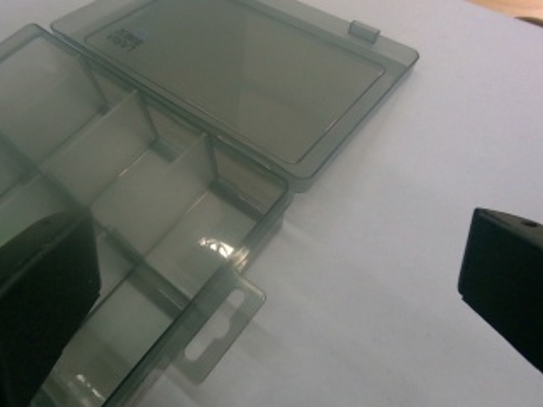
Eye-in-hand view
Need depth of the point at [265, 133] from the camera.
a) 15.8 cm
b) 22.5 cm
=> b
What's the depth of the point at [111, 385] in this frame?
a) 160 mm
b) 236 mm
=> a
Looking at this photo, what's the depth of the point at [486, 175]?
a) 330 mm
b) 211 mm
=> b
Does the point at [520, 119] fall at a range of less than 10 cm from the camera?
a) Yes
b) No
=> b
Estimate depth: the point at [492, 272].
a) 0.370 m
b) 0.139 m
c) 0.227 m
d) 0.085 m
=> d
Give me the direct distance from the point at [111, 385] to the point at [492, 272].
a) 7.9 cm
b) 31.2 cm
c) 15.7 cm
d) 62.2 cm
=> c
